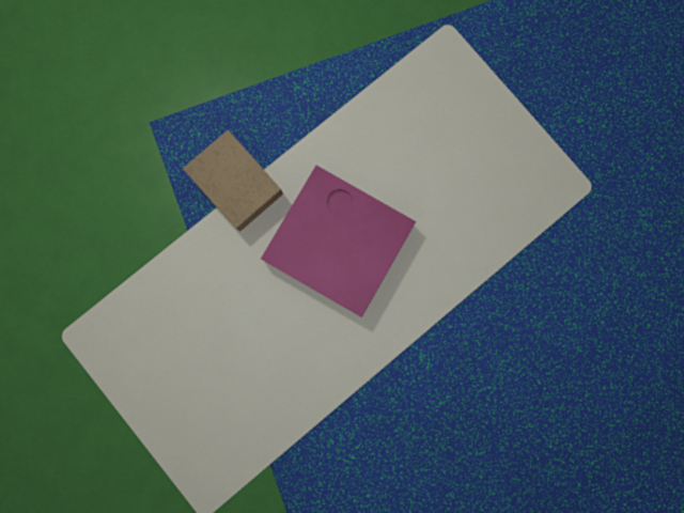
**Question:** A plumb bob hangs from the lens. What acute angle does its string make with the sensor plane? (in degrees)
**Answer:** 85

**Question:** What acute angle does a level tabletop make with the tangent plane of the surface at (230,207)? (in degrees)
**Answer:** 0

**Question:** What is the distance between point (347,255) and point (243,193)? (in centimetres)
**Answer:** 14

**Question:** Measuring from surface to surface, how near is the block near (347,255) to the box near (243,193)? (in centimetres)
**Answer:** 2

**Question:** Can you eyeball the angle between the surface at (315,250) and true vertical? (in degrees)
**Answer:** 90

